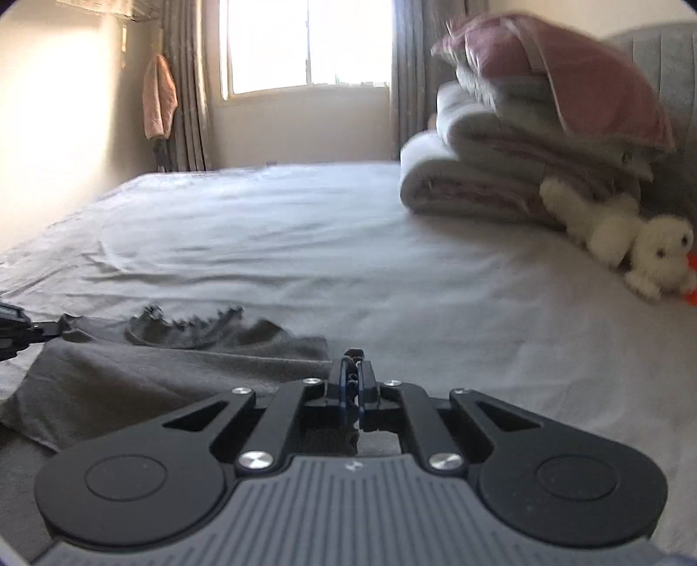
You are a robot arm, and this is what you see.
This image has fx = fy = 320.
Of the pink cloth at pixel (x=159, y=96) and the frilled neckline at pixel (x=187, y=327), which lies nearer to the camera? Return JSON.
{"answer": "frilled neckline"}
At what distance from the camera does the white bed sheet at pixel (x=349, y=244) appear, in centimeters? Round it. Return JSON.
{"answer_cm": 50}
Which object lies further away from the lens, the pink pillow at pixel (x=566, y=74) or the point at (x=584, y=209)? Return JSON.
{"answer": "point at (x=584, y=209)"}
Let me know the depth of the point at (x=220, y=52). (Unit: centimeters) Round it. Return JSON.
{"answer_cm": 188}
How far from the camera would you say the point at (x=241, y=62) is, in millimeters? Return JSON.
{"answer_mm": 2010}
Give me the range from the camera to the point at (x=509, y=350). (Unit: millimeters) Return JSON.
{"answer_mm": 273}
